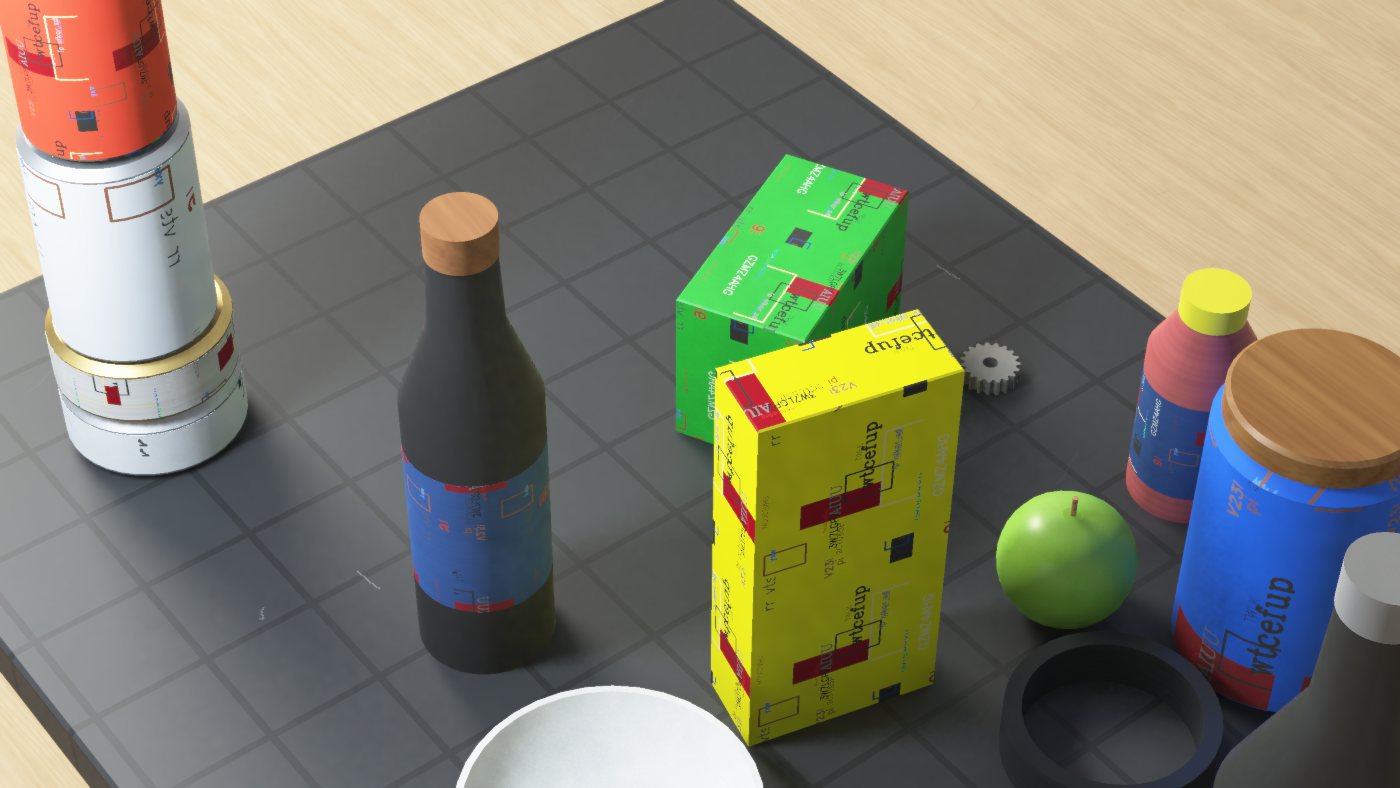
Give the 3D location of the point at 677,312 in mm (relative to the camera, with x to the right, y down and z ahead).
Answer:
(-10, -37, 1218)

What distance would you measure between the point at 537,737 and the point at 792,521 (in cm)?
15.2

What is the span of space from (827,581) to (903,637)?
0.063 m

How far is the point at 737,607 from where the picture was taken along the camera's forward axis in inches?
42.89

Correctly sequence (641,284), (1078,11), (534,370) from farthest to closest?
1. (1078,11)
2. (641,284)
3. (534,370)

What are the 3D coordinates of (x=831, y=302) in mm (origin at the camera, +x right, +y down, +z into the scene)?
(60, -41, 1212)

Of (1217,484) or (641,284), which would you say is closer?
(1217,484)

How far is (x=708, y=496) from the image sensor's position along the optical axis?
1239mm

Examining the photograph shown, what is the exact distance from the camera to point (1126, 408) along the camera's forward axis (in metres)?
1.284

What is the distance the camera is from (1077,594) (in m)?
1.145

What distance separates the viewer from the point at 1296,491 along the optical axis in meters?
1.056

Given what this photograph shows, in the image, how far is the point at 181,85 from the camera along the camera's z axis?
8.827 ft

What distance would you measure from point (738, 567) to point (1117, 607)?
0.190 m

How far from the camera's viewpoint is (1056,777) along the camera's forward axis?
1089mm

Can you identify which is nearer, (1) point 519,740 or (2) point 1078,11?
(1) point 519,740

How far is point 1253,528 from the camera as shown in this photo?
1.077 metres

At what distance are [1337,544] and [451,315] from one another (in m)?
0.363
